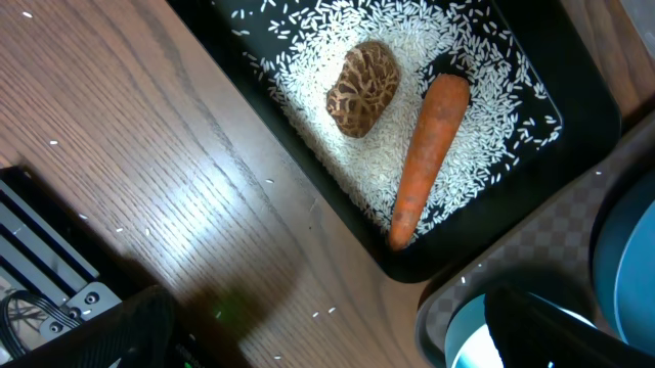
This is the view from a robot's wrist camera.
Can I get the width of the carrot?
A: 1.1 centimetres
B: 0.5 centimetres
C: 2.4 centimetres
D: 5.3 centimetres

C: 2.4 centimetres

Tell me the actual length of the carrot.
A: 6.1 centimetres
B: 13.4 centimetres
C: 1.3 centimetres
D: 2.8 centimetres

B: 13.4 centimetres

What's nearer the camera in this picture, the carrot or the black tray located at (446,248)?
A: the black tray
B: the carrot

B: the carrot

